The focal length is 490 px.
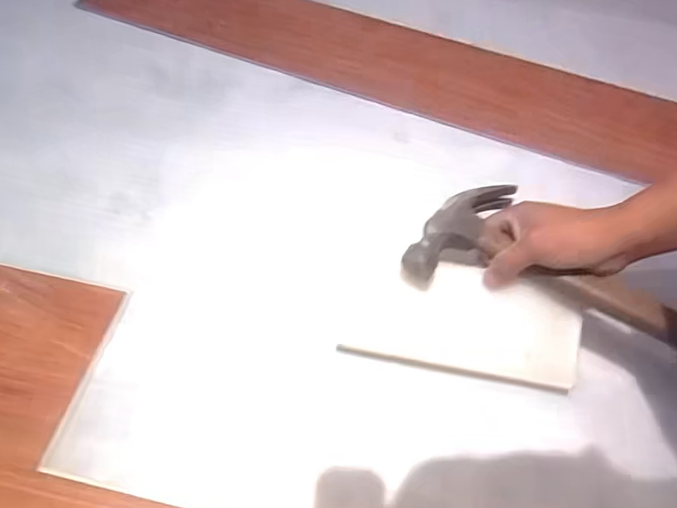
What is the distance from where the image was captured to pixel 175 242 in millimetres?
562

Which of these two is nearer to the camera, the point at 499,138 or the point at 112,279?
the point at 112,279

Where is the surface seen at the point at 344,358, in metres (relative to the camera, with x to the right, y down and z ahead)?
(0.006, 0.107, 0.497)

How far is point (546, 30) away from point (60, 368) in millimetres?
855

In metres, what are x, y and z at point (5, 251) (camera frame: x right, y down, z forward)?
(-0.372, -0.002, 0.550)

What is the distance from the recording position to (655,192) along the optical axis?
404 mm

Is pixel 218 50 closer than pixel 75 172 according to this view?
No

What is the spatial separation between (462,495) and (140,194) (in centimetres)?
48.6

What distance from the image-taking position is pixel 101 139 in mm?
638

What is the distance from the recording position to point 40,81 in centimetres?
67.6

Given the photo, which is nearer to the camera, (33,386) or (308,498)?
(308,498)

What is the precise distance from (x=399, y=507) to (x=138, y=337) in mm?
301

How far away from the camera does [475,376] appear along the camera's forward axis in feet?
1.578

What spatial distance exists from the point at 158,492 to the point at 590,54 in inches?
36.48

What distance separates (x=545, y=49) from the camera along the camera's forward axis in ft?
2.768

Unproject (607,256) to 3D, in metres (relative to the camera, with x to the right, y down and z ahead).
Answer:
(0.234, 0.002, 0.421)

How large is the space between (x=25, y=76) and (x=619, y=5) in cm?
91.1

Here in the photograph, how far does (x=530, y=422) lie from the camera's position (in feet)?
1.506

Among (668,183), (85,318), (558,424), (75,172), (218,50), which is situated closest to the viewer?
(668,183)

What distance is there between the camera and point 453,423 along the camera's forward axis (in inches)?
18.21

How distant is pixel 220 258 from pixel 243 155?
150mm

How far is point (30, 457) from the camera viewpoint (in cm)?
44.1

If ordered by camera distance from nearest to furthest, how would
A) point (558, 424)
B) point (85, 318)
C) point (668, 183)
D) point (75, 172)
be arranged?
point (668, 183) < point (558, 424) < point (85, 318) < point (75, 172)
